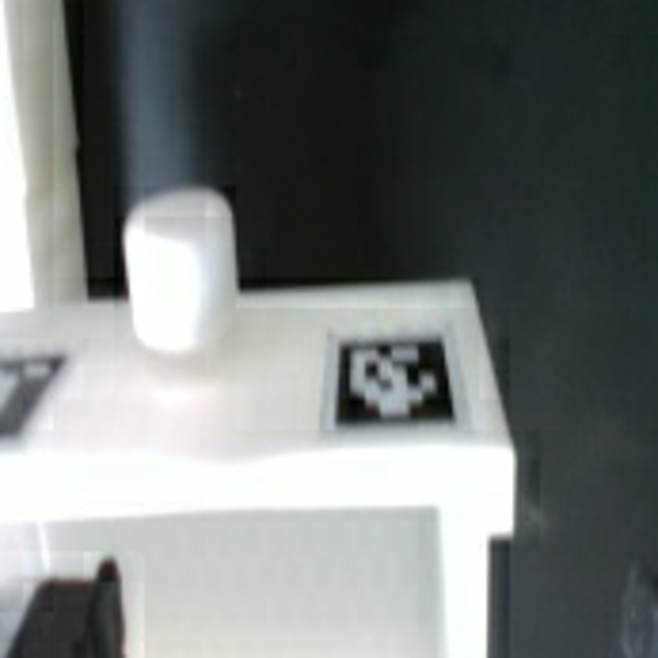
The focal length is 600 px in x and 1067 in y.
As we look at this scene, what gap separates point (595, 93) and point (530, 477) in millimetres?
70

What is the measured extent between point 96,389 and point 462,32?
0.111 meters

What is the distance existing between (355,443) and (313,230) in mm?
90

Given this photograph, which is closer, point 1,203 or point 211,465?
point 211,465

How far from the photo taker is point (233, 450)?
3.92 inches

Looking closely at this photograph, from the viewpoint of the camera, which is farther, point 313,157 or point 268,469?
point 313,157

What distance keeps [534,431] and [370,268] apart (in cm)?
6.0

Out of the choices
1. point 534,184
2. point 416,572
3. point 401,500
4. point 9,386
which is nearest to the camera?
point 401,500

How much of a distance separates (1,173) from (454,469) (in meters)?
0.127

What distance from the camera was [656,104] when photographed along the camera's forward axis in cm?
16.8

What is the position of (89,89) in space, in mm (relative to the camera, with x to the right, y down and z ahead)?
(-71, -40, 179)

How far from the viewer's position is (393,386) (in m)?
0.107

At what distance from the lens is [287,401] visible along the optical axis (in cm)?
10.7

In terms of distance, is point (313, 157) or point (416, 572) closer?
point (416, 572)

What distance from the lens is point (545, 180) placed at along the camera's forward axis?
174 millimetres

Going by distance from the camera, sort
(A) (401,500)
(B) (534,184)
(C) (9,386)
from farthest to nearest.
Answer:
(B) (534,184), (C) (9,386), (A) (401,500)

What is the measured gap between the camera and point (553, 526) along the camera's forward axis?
19.8 centimetres

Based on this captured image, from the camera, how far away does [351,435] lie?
9.9 centimetres

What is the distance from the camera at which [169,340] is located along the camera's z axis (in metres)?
0.104

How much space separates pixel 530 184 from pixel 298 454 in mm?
107

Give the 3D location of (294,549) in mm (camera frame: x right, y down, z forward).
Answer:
(-8, 31, 149)

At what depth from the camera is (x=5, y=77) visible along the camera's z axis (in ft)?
0.496

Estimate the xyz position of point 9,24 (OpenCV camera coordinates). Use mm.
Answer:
(-80, -43, 151)
